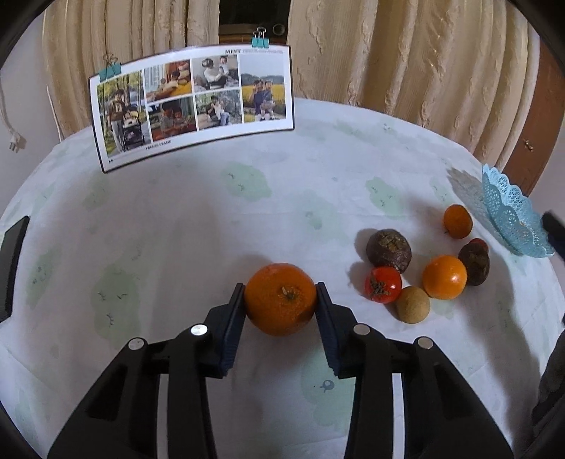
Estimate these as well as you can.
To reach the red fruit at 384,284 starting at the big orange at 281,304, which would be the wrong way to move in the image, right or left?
left
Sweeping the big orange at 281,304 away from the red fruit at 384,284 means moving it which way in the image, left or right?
left
